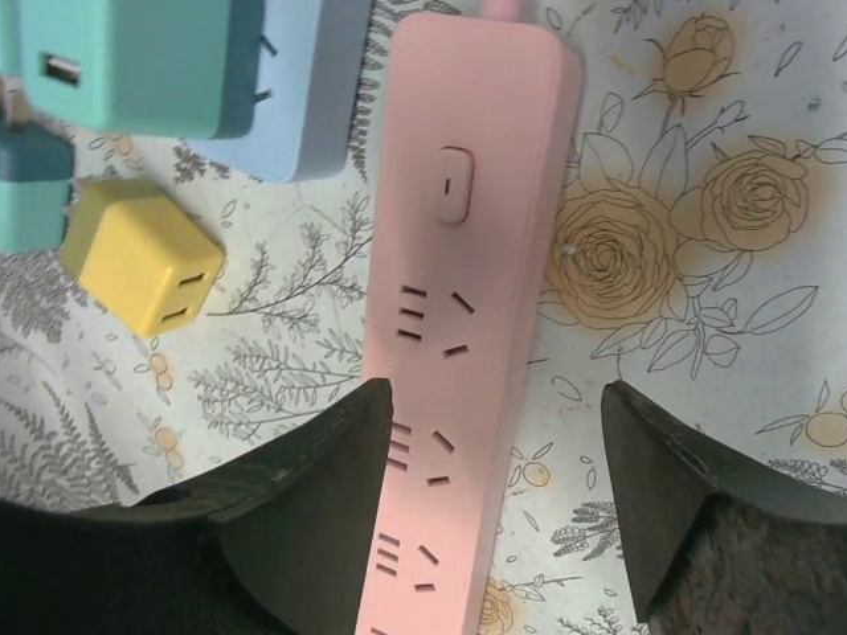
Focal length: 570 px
If the camera were level and pointing due north, would the yellow plug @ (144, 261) be toward the east or west?
[a] east
[b] west
b
Starting at the yellow plug and applying the offset to the pink power strip twice, on which side of the pink power strip do you land, right or left?
[a] right
[b] left
a
